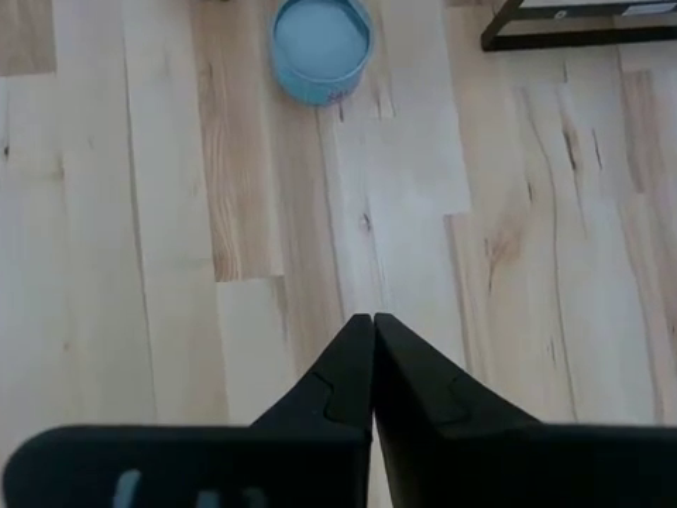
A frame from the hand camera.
At what distance from the camera does the spot at pixel (x=507, y=33) appear?
a. 29.0 inches
b. 13.5 inches
b
At what distance from the camera does the spot at pixel (x=502, y=289) appear?
a. 53.2 inches
b. 12.5 inches
c. 25.8 inches
d. 6.1 inches
b
At what distance from the camera does the spot at pixel (x=103, y=71) appear?
a. 7.6 inches
b. 12.2 inches
b
At what distance from the camera does the spot at pixel (x=507, y=192) appear?
a. 21.2 inches
b. 12.9 inches
c. 7.9 inches
d. 34.6 inches
b
At what distance from the camera does the spot at pixel (x=449, y=47) appear?
a. 13.4 inches
b. 22.0 inches
c. 8.1 inches
d. 36.1 inches
a
At what distance from the camera does the spot at pixel (x=236, y=137) appear?
a. 5.0 inches
b. 3.2 inches
c. 12.3 inches
d. 7.8 inches
c
How far away from the viewer does the spot at pixel (x=120, y=335) sit?
a. 11.3 inches
b. 7.5 inches
a
